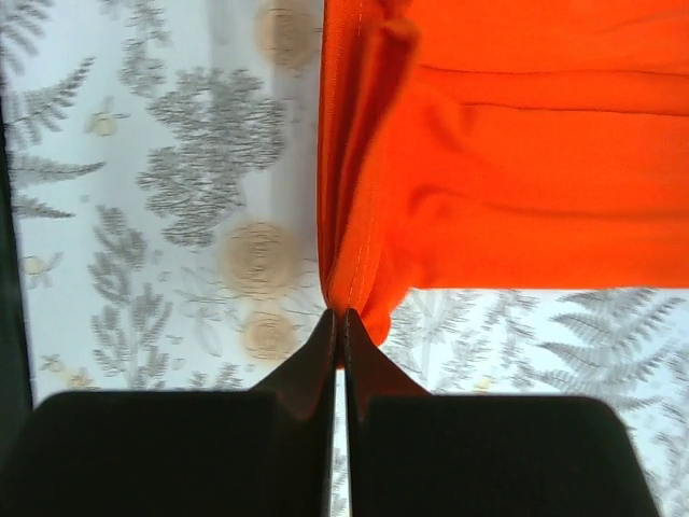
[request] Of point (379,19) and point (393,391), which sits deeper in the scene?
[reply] Point (379,19).
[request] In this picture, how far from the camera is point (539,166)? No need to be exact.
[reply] ~22 centimeters.
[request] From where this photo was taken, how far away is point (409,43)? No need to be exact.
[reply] ~19 centimeters.
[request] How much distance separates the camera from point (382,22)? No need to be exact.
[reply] ~19 centimeters.
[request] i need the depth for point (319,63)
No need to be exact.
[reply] ~19 centimeters.
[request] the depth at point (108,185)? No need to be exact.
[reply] ~19 centimeters.
